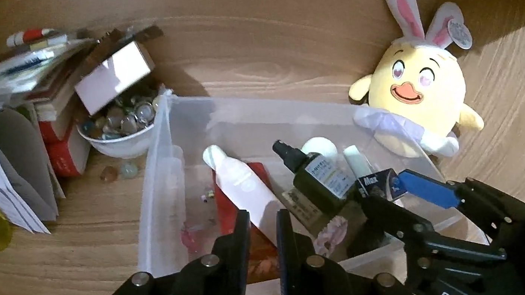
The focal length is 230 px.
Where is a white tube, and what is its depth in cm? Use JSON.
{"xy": [243, 187], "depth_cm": 19.3}
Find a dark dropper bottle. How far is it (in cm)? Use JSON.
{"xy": [318, 179], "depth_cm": 19.8}
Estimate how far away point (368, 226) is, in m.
0.186
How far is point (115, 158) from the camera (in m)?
0.213
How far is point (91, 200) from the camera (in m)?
0.176
